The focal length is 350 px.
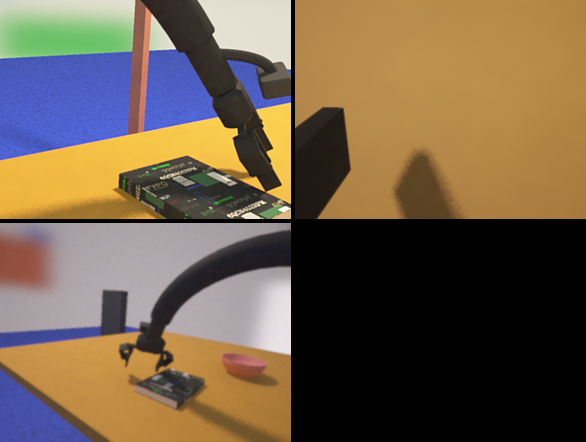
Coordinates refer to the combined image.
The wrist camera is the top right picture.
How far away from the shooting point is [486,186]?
0.439 feet

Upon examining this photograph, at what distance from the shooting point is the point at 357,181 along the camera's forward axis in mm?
148

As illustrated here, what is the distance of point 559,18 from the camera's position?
0.138m

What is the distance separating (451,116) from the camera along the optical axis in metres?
0.143

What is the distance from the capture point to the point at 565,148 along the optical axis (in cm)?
12.8

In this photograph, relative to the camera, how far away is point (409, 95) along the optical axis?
0.149m
